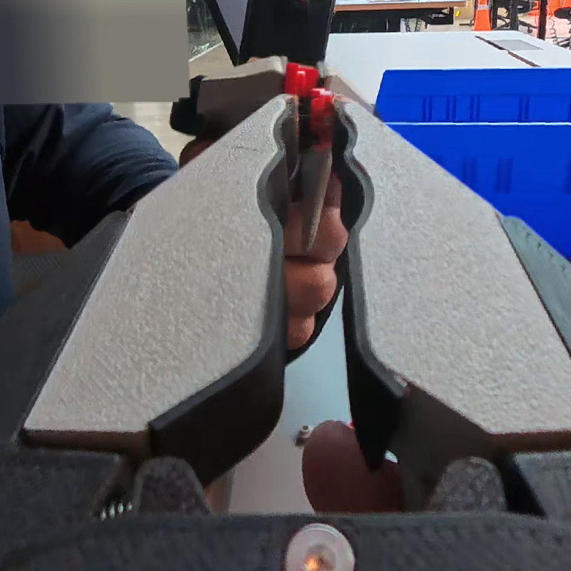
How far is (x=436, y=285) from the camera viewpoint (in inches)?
3.29

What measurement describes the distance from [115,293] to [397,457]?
0.142 ft

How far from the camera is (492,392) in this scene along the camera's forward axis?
0.235ft

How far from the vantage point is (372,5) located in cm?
273.2

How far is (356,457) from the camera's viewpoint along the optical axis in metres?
0.128

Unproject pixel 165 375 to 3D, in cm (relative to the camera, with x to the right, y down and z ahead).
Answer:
(-1.4, 0.9, 7.4)

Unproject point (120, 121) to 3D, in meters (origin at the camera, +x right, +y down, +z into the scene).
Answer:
(-0.130, -0.132, 0.453)

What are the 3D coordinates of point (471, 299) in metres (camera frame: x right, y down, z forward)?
(0.025, 0.001, 0.081)

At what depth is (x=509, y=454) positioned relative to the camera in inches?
2.64

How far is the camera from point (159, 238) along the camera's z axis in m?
0.092

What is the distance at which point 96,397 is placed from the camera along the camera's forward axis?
7.3 cm

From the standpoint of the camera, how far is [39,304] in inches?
3.26

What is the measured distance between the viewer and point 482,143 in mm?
374
